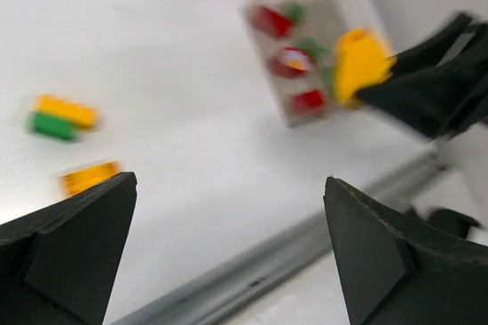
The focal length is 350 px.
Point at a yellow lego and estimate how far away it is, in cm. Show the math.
Location: (81, 180)
Endpoints: (63, 187), (117, 163)
Apparent size = sqrt((117 - 63)^2 + (187 - 163)^2) = 59 px
True size ≈ 6.7 cm
Distance = focal length * true size / apparent size = 350 * 6.7 / 59 = 39.7 cm
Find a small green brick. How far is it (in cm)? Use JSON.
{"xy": [50, 125], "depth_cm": 38.7}
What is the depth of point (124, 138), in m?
0.45
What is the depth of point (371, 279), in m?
0.10
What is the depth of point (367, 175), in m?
0.64
